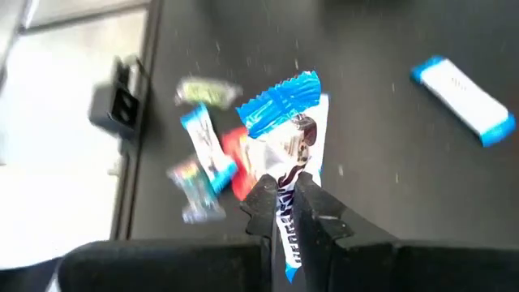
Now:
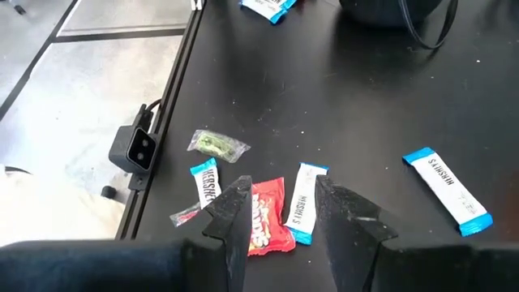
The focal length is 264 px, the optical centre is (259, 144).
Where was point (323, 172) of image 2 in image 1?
[324, 101]
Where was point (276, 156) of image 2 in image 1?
hidden
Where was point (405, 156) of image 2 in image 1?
[414, 68]
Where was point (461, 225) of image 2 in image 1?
[483, 135]
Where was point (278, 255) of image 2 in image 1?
hidden
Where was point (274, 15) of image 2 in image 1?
out of view
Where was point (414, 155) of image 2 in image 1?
[424, 65]
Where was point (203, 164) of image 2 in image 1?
[194, 115]
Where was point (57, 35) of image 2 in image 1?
[26, 27]
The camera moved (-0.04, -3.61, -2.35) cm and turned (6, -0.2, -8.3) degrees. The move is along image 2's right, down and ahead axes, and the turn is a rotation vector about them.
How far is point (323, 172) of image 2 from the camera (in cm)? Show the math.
In image 1: (324, 101)
Lens distortion: small
With the camera's turn undone = (324, 101) rotated by (-6, 0.2, 8.3) degrees = (328, 139)
Shift in y = 139 − 172 = -33 px
Pixels from centre = 139 − 144 = -5 px
Depth = (focal length × move down − pixels from centre × move ahead) ÷ shift = (264 × (-3.61) − (-5) × (-2.35)) ÷ (-33) = (-953.04 − 11.75) ÷ (-33) = -964.79 ÷ (-33) = 29.2 cm
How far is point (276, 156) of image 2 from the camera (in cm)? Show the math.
In image 1: hidden, so can't triangulate
Estimated depth ≈ 31.7 cm
